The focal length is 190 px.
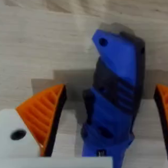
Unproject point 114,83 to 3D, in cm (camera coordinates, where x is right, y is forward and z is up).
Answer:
(2.7, 16.7, 0.0)

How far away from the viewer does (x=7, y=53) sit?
0.654 ft

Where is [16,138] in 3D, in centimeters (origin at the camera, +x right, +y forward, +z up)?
(-5.0, 15.1, -4.1)

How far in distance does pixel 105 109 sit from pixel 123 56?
0.171 ft

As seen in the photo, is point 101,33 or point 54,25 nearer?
point 101,33

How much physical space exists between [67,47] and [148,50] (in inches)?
3.19

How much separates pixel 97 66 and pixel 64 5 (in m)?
0.063

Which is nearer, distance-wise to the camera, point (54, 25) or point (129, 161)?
point (54, 25)

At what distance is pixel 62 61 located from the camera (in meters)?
0.200

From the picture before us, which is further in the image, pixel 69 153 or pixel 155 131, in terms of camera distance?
pixel 69 153

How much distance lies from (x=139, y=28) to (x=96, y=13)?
0.141 feet

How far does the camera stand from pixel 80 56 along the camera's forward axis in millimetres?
196

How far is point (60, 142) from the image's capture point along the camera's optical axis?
243 millimetres

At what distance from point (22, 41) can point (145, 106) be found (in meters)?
0.148

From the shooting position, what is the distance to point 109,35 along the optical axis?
0.159 m

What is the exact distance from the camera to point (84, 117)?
0.226m

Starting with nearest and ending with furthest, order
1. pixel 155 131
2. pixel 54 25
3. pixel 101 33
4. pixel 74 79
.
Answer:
pixel 101 33 → pixel 54 25 → pixel 74 79 → pixel 155 131

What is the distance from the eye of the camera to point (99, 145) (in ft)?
0.635

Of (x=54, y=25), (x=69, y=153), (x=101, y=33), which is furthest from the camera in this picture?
(x=69, y=153)

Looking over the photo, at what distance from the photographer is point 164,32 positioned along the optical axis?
0.592 feet

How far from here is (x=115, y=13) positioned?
17.7 cm

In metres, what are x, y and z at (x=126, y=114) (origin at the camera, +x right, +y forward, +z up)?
(0.039, 0.177, -0.029)

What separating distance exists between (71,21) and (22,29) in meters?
0.047
